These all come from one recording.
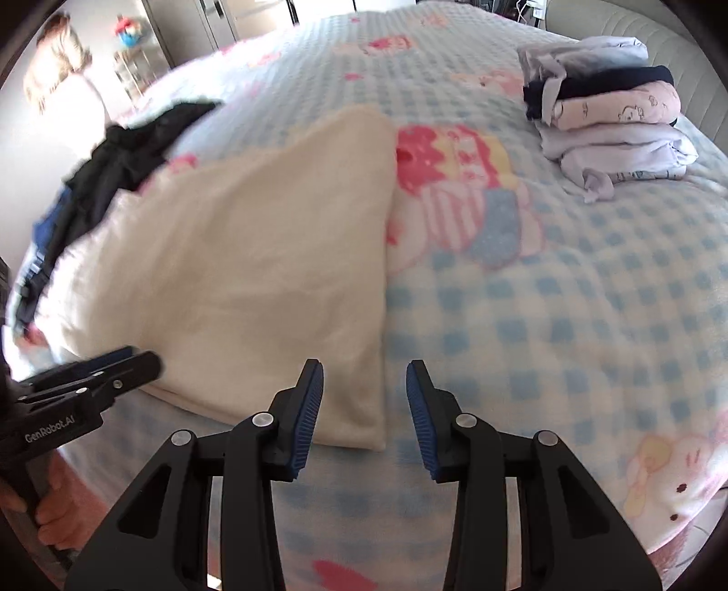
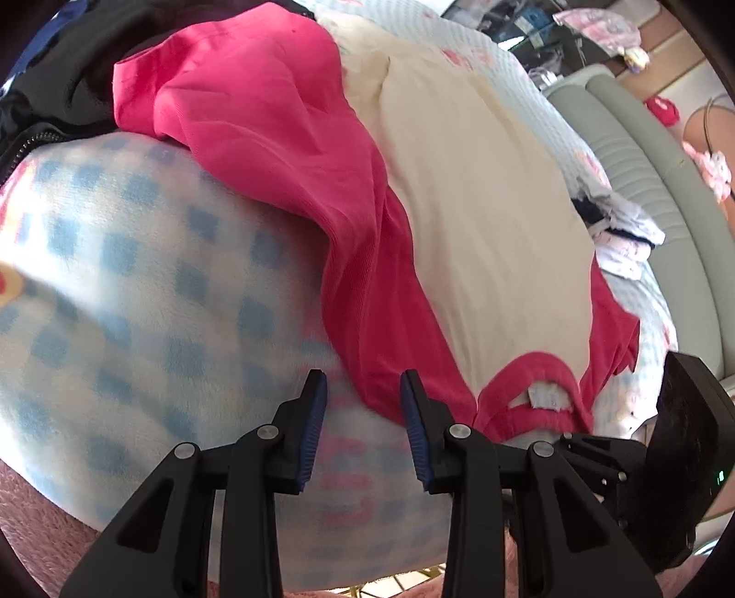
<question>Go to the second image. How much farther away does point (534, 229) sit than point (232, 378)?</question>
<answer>Roughly 172 mm farther from the camera.</answer>
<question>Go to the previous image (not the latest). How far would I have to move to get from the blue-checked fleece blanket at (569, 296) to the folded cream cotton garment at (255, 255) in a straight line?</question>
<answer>Best guess: 188 mm.</answer>
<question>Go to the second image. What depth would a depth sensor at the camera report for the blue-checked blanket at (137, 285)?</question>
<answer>It's roughly 89 mm from the lens.</answer>
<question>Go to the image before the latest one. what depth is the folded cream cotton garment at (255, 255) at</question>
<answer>157 mm from the camera.</answer>
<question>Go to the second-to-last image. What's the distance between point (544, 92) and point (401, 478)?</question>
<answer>The distance is about 348 mm.</answer>
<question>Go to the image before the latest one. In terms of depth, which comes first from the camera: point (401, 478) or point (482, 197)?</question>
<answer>Looks like point (401, 478).</answer>
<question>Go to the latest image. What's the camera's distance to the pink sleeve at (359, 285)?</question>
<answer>It's 129 mm away.</answer>
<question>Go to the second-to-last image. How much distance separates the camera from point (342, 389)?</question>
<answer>Its depth is about 125 mm.</answer>
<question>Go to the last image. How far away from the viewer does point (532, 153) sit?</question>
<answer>It's about 403 mm away.</answer>
